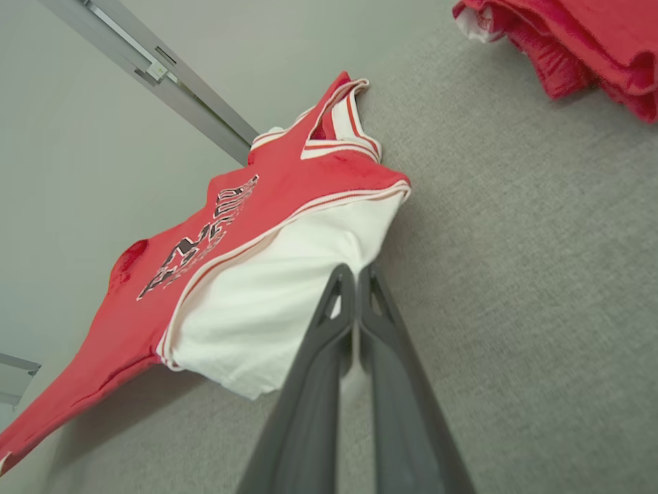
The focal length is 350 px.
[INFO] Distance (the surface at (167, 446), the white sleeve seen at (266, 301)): 16.0cm.
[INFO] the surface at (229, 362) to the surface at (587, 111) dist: 20.8cm.
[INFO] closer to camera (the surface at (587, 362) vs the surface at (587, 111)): The surface at (587, 362).
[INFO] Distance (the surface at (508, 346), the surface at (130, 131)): 71.8cm.
